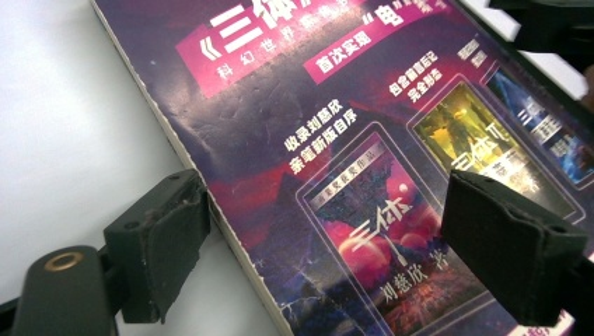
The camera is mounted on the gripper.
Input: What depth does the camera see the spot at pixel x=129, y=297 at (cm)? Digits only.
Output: 6
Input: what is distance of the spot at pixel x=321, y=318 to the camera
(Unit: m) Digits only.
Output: 0.09
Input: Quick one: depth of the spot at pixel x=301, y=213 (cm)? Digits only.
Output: 9
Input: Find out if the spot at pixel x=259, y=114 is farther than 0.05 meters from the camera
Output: Yep.
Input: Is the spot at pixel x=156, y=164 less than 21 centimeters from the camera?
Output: Yep.
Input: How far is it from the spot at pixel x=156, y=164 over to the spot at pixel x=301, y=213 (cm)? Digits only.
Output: 6
